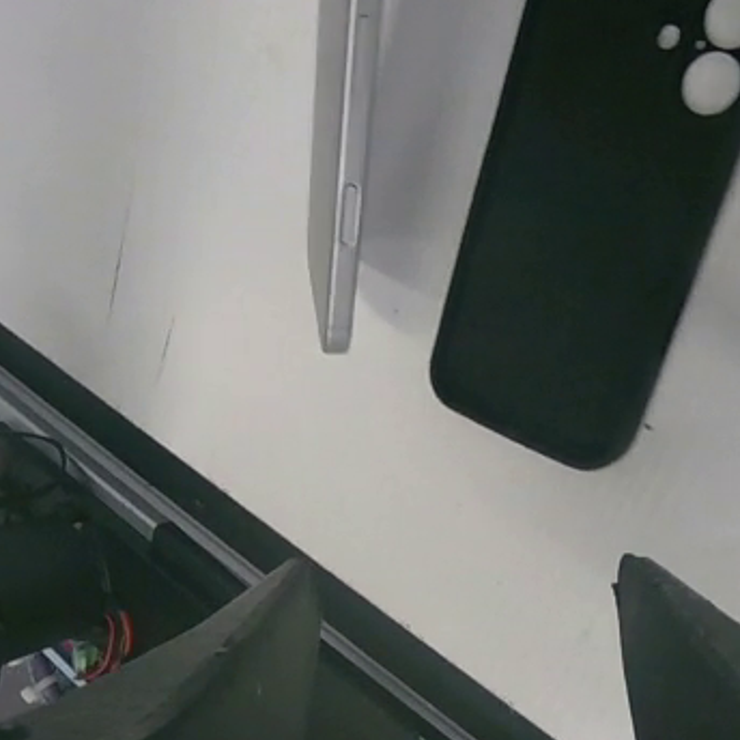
forward gap from the fingertips along the approach axis to the phone @ (642,57) ... 166 mm
left or right from the gripper to the phone @ (642,57) ... Right
